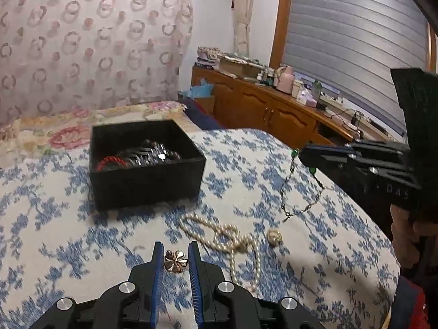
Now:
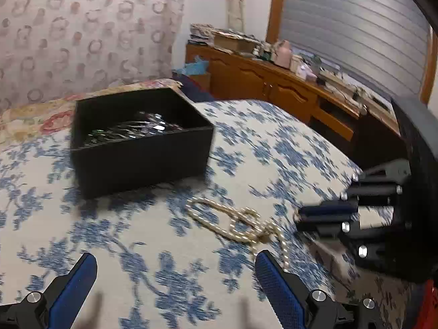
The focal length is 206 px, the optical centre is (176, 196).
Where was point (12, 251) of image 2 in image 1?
[34, 248]
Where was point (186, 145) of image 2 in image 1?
[182, 172]
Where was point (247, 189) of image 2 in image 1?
[231, 209]
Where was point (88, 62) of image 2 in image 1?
[98, 79]
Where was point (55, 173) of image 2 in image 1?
[72, 187]
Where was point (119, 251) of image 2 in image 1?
[124, 252]
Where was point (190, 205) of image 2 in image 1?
[183, 220]
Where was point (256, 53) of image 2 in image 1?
[259, 78]
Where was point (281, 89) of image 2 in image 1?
[281, 114]
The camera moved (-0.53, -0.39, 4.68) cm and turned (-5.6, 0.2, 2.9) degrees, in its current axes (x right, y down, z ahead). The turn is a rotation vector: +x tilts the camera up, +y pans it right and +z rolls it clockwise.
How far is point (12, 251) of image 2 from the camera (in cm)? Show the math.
In image 1: (34, 248)
Lens distortion: too large to triangulate
Depth by eye ≈ 13.6 cm
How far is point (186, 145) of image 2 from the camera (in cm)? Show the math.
In image 1: (182, 172)
Lens distortion: small
Corrected for the turn = (182, 172) rotated by (5.6, -0.2, -2.9) degrees = (180, 151)
Disparity in x = 180 − 186 = -6 px, too small to triangulate
Depth by eye ≈ 17.9 cm
